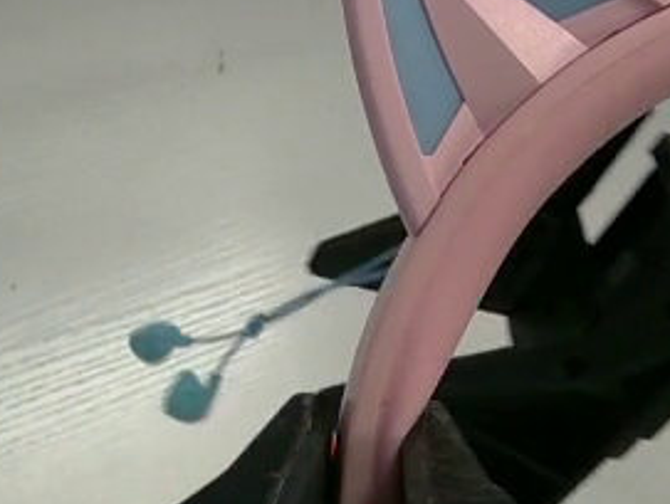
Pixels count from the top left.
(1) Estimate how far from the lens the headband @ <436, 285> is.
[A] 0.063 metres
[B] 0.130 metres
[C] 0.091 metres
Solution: [B]
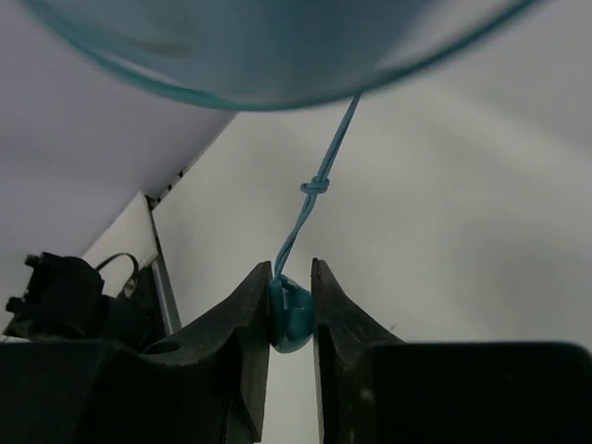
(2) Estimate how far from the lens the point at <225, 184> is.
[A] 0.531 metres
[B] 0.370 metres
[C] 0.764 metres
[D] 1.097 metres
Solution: [A]
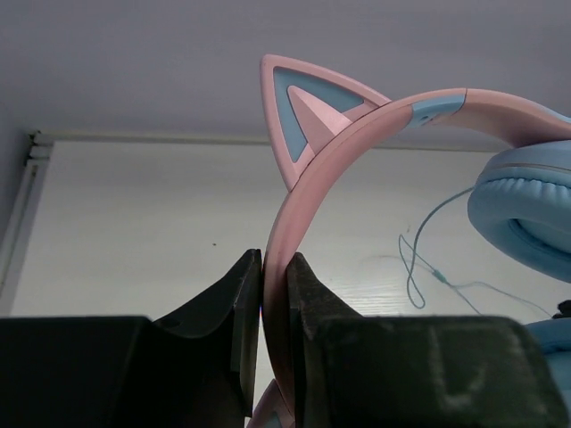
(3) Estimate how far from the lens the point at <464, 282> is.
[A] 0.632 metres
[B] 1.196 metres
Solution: [A]
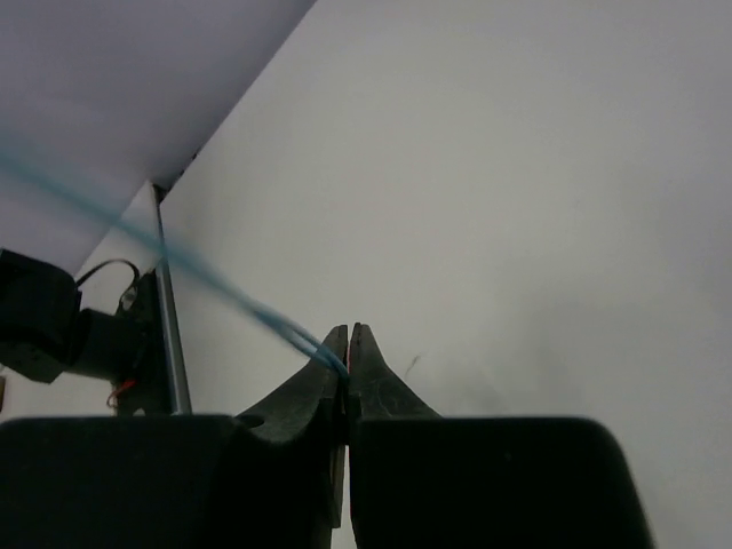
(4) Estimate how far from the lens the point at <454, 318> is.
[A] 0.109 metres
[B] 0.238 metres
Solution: [B]
